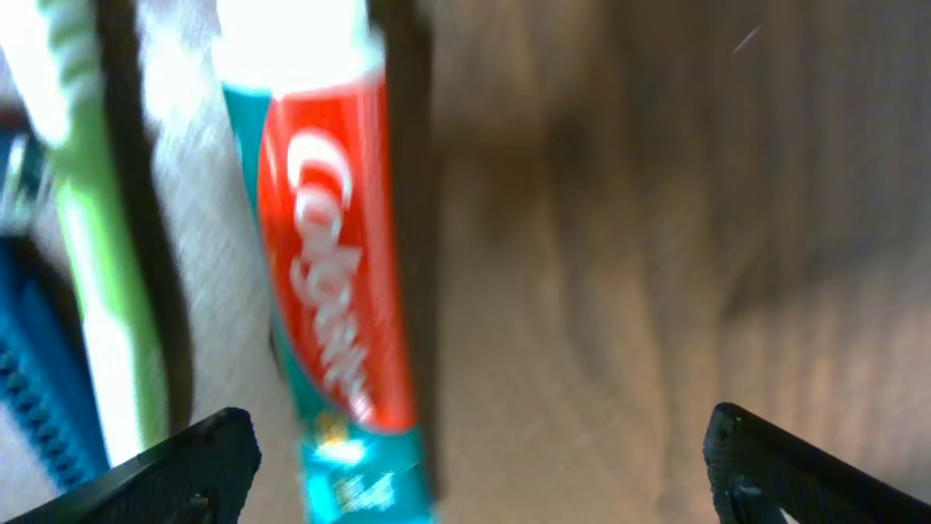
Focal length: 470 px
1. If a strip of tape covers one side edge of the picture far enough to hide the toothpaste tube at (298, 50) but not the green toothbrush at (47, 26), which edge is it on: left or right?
right
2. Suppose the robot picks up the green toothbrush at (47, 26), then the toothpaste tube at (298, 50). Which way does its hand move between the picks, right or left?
right
